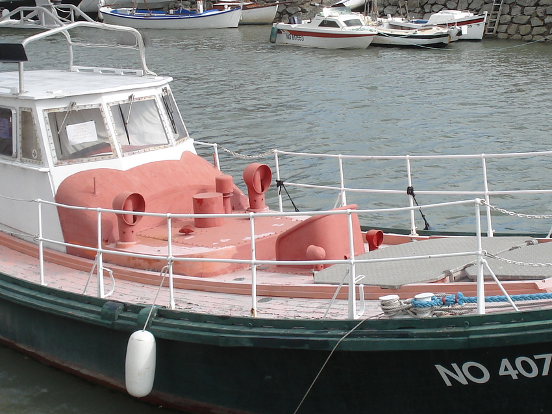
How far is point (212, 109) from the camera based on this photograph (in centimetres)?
2217

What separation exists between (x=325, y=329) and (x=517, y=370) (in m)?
1.40

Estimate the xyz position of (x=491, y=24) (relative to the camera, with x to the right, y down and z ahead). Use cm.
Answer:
(883, -747, 3533)

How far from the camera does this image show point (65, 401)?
834cm

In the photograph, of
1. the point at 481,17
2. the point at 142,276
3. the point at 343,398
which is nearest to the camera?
the point at 343,398

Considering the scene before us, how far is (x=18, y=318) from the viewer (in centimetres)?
869

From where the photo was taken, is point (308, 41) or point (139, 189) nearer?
point (139, 189)

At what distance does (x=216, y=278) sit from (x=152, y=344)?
39.3 inches

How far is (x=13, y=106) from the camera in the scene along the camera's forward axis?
899 centimetres

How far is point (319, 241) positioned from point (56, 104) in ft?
10.0

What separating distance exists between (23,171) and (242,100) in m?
14.7

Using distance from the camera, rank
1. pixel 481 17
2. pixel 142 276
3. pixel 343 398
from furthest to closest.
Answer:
1. pixel 481 17
2. pixel 142 276
3. pixel 343 398

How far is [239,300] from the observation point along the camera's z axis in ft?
24.4

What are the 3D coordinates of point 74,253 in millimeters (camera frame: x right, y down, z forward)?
(-1975, 451, 8858)

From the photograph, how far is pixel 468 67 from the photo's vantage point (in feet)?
91.7

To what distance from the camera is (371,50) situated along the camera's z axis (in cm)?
3348

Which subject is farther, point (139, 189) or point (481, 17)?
point (481, 17)

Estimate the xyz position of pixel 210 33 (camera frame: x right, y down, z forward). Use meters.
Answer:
(-2.99, -7.90, 40.04)

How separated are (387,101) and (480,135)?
4.97 m

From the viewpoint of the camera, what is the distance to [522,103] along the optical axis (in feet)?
70.9

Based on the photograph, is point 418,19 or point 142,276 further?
point 418,19

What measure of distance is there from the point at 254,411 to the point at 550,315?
8.66ft

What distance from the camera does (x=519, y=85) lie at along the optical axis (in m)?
24.1
